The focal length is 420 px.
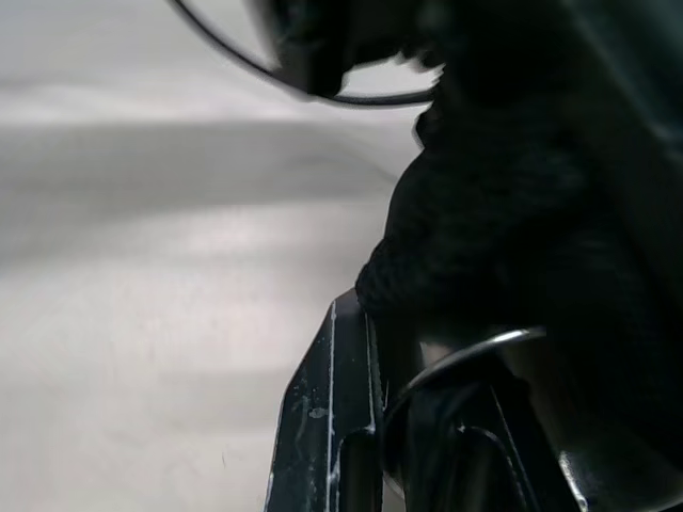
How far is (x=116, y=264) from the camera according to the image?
0.150 metres

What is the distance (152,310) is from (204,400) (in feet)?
0.124

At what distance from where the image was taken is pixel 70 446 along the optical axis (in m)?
0.108

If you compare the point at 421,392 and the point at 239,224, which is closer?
the point at 421,392

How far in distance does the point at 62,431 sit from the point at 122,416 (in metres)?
0.015

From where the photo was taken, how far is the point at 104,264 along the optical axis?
149mm

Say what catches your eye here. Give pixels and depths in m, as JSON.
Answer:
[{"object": "metal cup", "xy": [469, 357], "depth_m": 0.061}]

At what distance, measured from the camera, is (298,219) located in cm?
18.3

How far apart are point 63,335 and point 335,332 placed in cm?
10.3

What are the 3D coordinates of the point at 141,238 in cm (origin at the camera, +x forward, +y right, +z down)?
(16.1, -7.6, -0.7)

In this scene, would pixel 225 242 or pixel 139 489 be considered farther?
pixel 225 242

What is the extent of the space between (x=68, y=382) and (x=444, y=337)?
11.1 centimetres

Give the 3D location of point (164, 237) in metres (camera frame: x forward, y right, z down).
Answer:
(0.163, -0.067, -0.007)

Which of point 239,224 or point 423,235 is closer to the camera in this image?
point 423,235

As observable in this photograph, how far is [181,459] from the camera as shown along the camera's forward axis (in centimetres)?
11.0

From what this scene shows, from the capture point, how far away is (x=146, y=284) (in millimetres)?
147

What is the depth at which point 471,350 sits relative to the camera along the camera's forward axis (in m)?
0.061

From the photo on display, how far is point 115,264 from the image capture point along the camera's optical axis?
0.150 metres
